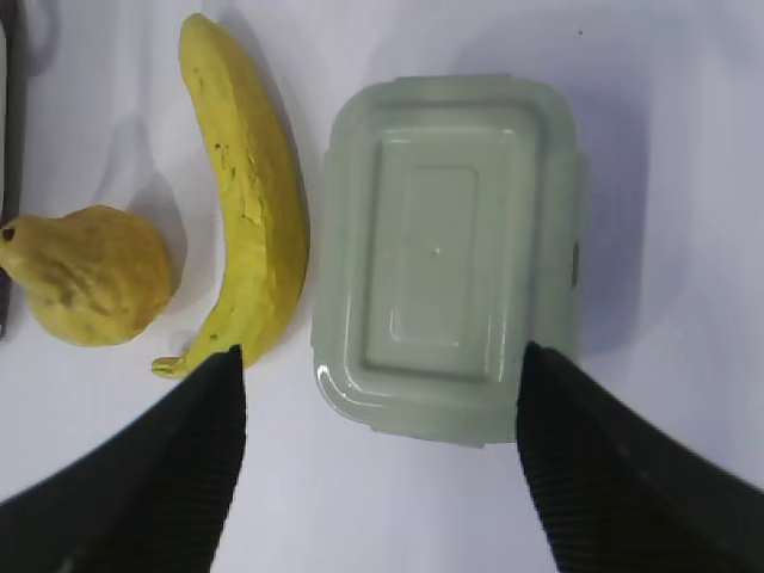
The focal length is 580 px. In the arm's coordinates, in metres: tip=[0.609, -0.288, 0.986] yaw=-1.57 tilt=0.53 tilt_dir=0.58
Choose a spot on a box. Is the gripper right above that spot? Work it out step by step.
Box: pixel (448, 250)
Spot straight below the gripper: (461, 331)
Error right in the image ≈ -0.005 m
Error up in the image ≈ 0.032 m
Image right, in the arm's axes = (cos(yaw), sin(yaw)) = (cos(-1.57), sin(-1.57)) = (0.001, -1.000)
Image up, in the arm's axes = (-sin(yaw), cos(yaw)) = (1.000, 0.001)
Move = error right × image right + error up × image up = -0.005 × (0.001, -1.000) + 0.032 × (1.000, 0.001) = (0.032, 0.005) m
Goal = tip + move = (0.609, -0.288) + (0.032, 0.005) = (0.641, -0.283) m
Distance to move = √(0.032² + 0.005²) = 0.032 m
Lined up (within 0.02 m)? 0.032 ≥ 0.02, so no
